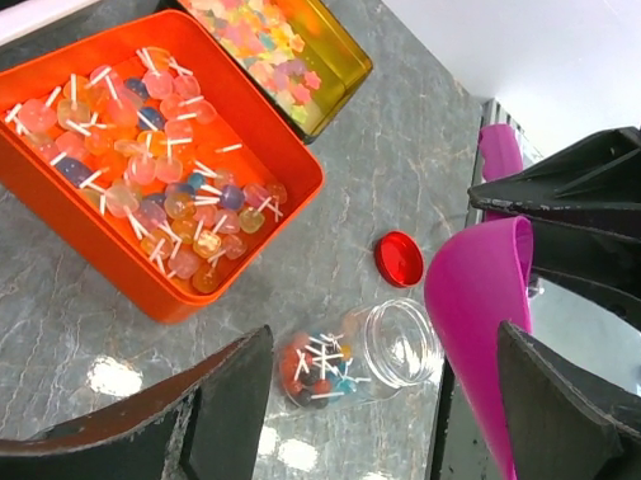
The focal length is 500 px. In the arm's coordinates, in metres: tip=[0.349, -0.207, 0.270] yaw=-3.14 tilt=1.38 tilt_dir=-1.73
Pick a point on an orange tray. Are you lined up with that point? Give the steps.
Orange tray: pixel (272, 156)
Spot straight below the gripper: (138, 432)
Error right in the picture ~ 0.061 m
Error up in the picture ~ 0.248 m
Picture right, in the arm's axes = (cos(yaw), sin(yaw)) = (cos(-3.14), sin(-3.14)) = (-1.000, -0.002)
Picture up, in the arm's axes = (-sin(yaw), cos(yaw)) = (0.002, -1.000)
Move = error right * picture right + error up * picture up = 0.061 * (-1.000, -0.002) + 0.248 * (0.002, -1.000) = (-0.061, -0.248) m
Target = tip + move = (0.349, -0.207) + (-0.061, -0.248) = (0.288, -0.455) m
Distance to move = sqrt((-0.061)**2 + (-0.248)**2) = 0.255 m
Lined up (within 0.02 m)? 0.255 >= 0.02, so no
